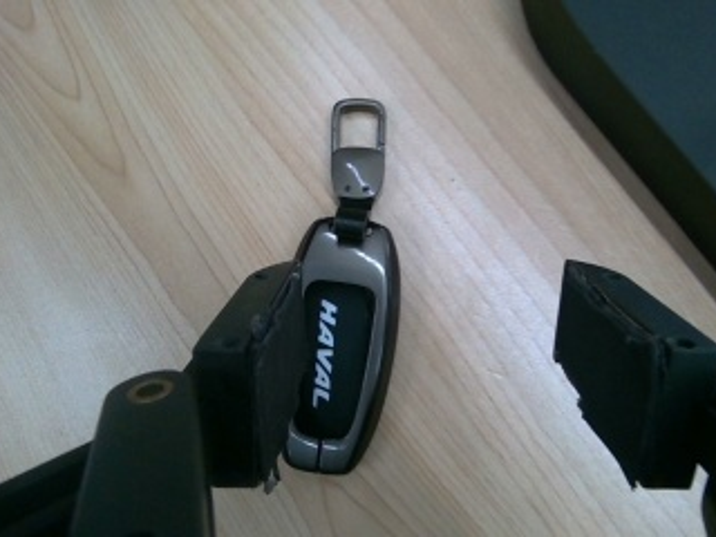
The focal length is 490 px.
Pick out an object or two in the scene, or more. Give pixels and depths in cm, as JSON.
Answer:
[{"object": "fob", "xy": [345, 336], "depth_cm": 16.7}]

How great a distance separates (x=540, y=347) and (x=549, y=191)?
0.06 metres

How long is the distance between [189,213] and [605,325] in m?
0.16

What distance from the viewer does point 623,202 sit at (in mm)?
185

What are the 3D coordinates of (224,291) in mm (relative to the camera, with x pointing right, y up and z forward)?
(-51, -9, 191)

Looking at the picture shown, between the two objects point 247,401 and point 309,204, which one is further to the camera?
point 309,204

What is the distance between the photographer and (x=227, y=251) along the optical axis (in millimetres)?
193

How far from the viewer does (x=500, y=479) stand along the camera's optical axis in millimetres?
173

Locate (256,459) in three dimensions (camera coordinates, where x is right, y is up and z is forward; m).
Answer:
(-0.015, -0.028, 0.072)

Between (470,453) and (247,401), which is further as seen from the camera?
(470,453)

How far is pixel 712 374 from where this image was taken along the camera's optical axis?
0.207 feet

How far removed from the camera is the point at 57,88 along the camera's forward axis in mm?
209

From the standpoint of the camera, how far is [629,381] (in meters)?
0.07

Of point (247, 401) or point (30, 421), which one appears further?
point (30, 421)

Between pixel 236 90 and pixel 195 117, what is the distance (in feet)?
0.07

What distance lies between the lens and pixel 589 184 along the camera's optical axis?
18.7 cm

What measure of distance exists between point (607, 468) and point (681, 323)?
0.13 m

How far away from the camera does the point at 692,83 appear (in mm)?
190
